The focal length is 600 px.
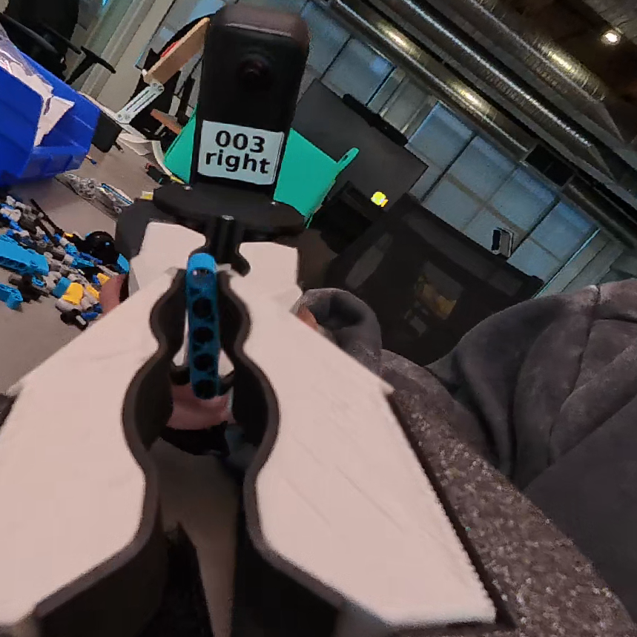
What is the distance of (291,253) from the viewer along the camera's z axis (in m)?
0.252

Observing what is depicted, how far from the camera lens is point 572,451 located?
0.357 metres

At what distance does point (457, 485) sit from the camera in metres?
0.083

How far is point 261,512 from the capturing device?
74 millimetres

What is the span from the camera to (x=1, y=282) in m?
0.386

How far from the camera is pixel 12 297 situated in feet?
1.191

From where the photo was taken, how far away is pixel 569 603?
0.070 meters

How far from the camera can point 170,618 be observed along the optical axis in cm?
24.2
